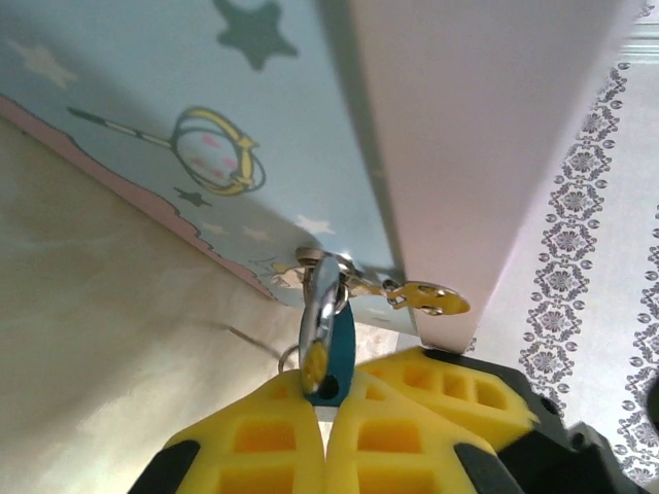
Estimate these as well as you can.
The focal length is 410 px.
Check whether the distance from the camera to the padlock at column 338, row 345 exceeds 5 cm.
yes
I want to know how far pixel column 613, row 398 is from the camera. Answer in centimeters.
54.2 cm
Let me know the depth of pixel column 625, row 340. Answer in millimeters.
545 mm
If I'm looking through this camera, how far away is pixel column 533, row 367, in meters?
0.576 m
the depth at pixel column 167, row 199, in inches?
3.2 in
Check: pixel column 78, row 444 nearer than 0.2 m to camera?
yes
